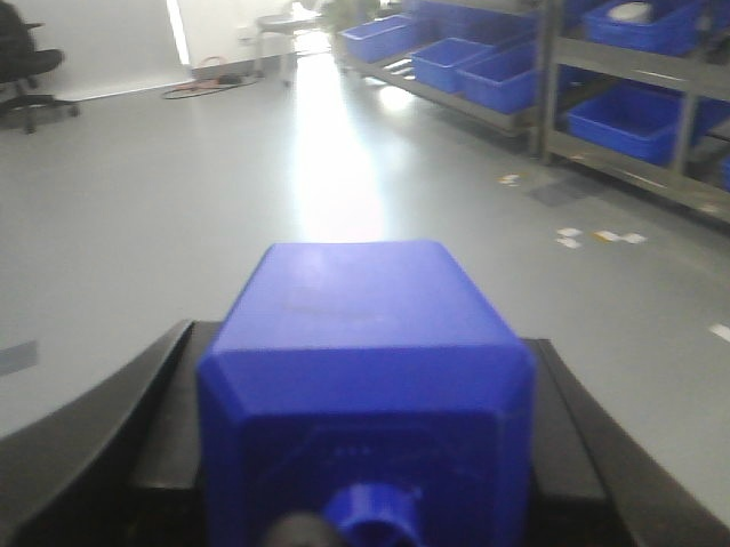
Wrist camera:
In terms of distance from the camera, does the grey floor at (173, 193) exceed the point at (353, 461)? True or false? True.
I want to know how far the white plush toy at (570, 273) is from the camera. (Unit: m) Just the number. Not in the image.
Please compare the point at (165, 484) and the point at (490, 102) and say which is nearer to the camera. point at (165, 484)
